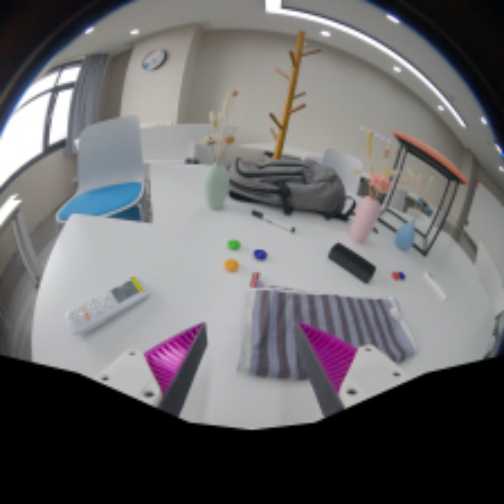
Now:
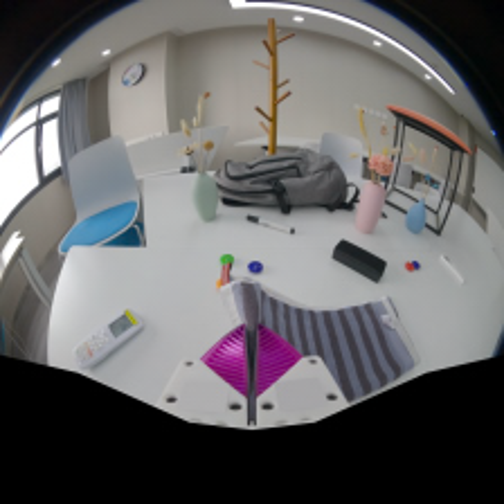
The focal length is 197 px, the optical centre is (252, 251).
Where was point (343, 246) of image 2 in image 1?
[338, 248]
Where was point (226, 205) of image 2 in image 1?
[232, 199]
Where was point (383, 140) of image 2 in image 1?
[385, 162]
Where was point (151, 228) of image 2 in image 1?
[158, 208]
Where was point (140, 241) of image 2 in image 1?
[142, 220]
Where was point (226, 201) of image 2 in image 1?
[232, 194]
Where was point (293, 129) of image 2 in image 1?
[299, 140]
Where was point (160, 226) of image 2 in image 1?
[168, 207]
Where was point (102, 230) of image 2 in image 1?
[105, 204]
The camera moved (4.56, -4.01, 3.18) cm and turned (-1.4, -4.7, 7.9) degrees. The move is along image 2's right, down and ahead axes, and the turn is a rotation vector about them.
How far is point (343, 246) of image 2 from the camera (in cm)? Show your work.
In image 1: (338, 248)
Lens distortion: too large to triangulate
Depth by eye ≈ 41.5 cm
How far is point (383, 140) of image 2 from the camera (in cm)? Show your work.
In image 1: (385, 162)
Lens distortion: too large to triangulate
Depth by eye ≈ 202.2 cm
